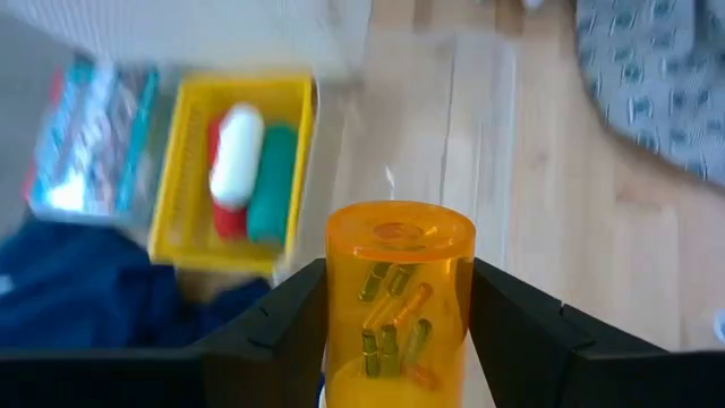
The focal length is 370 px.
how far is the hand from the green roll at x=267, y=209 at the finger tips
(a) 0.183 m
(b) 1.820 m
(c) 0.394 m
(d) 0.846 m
a
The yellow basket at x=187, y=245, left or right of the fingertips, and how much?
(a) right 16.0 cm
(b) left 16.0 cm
b
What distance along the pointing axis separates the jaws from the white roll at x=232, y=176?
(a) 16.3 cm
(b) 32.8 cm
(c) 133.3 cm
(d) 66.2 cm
a
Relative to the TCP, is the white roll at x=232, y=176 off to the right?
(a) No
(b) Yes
a
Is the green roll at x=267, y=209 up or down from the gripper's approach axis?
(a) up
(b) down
b
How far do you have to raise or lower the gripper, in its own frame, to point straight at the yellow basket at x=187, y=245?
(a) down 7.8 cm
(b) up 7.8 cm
a
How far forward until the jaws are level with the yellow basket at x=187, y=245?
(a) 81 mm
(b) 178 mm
b
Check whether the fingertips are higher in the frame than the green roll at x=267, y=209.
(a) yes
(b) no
b
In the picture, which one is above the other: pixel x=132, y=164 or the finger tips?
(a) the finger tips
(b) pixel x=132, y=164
b
